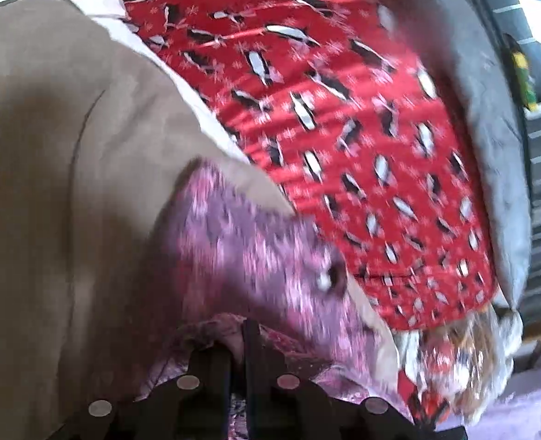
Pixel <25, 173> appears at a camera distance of 0.12 metres.
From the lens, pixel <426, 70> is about 0.28 metres away.
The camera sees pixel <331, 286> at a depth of 0.36 metres.
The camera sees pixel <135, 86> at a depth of 0.20 metres.
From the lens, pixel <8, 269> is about 0.10 metres away.
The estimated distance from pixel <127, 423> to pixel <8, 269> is 0.11 metres.
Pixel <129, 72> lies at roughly 0.20 metres from the camera.
